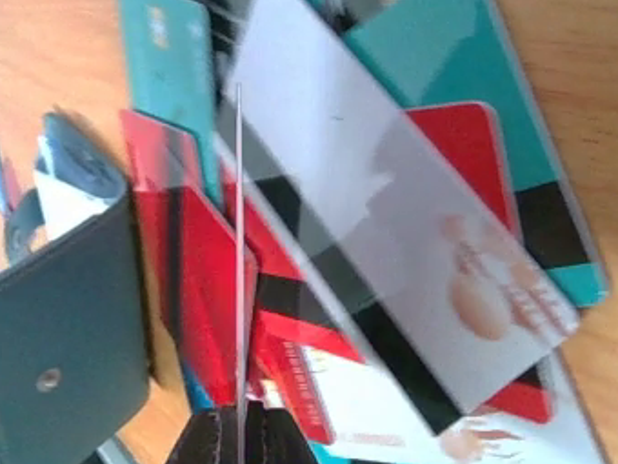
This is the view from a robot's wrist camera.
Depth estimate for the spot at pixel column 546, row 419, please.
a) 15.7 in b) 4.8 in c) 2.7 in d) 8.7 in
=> b)
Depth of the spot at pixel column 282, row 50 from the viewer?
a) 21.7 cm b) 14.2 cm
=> b)
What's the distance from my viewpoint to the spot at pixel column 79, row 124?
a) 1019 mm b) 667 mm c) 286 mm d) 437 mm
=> c)
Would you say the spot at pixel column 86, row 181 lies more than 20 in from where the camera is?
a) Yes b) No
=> b)
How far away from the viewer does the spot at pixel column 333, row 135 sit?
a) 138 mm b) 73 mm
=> a)
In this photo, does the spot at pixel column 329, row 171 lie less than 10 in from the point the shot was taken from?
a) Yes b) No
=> a)
